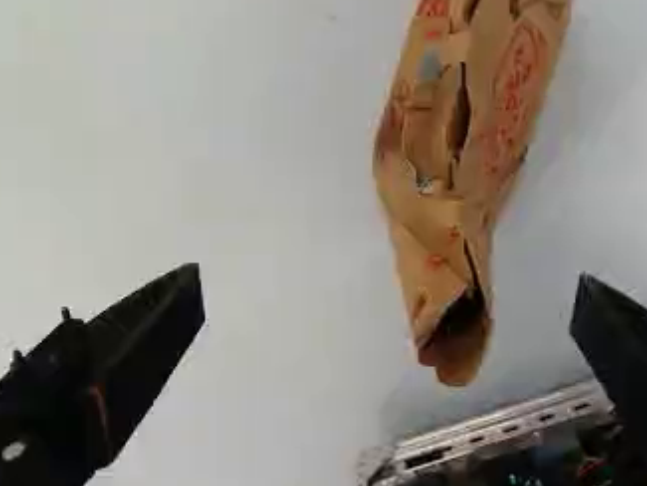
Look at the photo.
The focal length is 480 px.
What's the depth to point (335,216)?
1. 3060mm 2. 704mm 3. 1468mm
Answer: 2
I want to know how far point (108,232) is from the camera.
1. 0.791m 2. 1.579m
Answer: 1
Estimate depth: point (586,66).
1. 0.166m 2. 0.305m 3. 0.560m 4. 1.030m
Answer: 3
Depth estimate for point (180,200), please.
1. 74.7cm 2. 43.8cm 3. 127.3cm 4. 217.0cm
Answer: 1
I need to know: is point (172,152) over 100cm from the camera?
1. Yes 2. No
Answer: 2
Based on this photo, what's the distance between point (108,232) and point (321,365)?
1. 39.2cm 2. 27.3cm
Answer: 1
